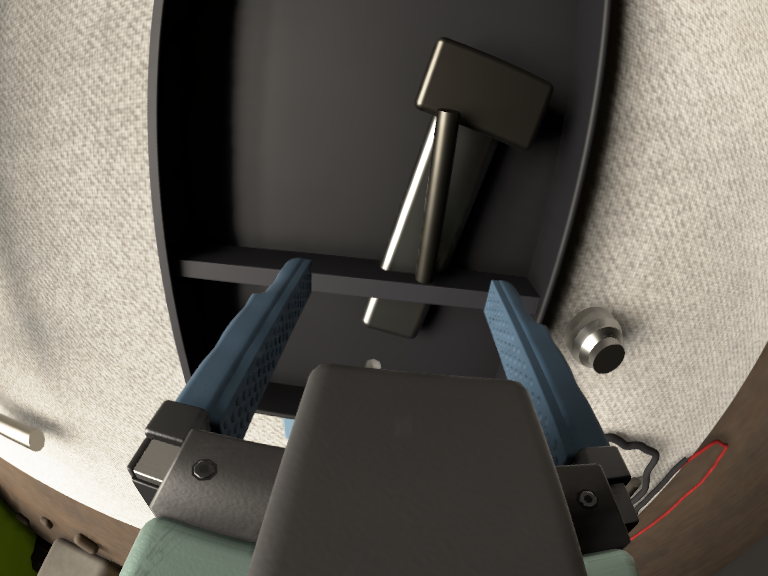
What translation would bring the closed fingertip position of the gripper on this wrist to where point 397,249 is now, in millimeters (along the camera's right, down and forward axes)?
(2, -27, 103)

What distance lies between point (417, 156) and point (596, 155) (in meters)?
0.15

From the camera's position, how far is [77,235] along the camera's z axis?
0.30 meters

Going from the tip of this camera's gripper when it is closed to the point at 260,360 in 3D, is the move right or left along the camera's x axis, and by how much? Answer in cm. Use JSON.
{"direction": "left", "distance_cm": 4.3}

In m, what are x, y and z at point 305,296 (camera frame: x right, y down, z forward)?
(-0.034, 0.004, 0.157)

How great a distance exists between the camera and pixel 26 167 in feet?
0.85

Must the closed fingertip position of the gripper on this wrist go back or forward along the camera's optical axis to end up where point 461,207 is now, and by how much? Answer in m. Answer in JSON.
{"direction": "forward", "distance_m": 0.086}

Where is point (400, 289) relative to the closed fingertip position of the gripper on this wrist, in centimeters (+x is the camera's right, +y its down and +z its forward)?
(0.4, 0.2, 9.7)

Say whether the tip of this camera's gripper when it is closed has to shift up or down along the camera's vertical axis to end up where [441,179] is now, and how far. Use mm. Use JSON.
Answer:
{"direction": "up", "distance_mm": 65}

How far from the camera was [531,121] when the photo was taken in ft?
0.67

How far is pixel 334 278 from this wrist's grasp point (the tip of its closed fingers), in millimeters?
104

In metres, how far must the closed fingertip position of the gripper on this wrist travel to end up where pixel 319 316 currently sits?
0.17

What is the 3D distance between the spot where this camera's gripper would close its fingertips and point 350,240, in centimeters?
12.9

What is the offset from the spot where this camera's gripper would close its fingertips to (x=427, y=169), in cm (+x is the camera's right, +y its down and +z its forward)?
(2.2, -7.9, 7.5)

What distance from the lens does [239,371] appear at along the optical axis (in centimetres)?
9.3

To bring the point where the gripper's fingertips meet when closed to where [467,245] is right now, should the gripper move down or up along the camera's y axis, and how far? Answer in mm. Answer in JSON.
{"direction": "up", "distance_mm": 32}

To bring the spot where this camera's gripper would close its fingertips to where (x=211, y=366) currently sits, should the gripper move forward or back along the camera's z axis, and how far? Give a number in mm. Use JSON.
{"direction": "back", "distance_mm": 77}

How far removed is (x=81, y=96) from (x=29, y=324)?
344 millimetres

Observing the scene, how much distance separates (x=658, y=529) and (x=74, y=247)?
126.6 cm

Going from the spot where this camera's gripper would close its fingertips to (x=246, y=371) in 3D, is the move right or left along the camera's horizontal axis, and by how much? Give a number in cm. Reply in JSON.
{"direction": "left", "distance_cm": 4.4}
